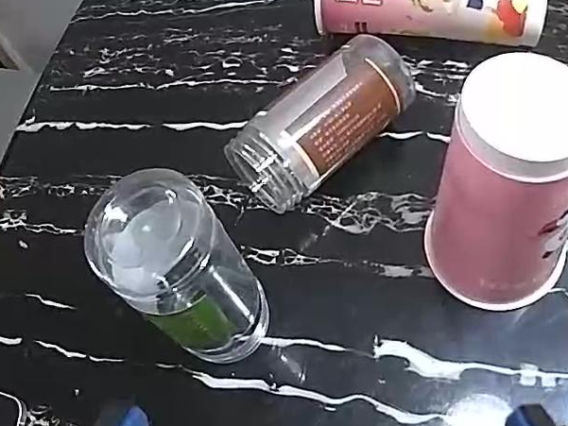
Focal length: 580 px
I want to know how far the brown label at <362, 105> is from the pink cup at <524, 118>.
It comes to 141 millimetres.

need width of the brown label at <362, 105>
Around 39 millimetres, I'd say.

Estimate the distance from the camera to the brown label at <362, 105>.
Looks like 348 millimetres.

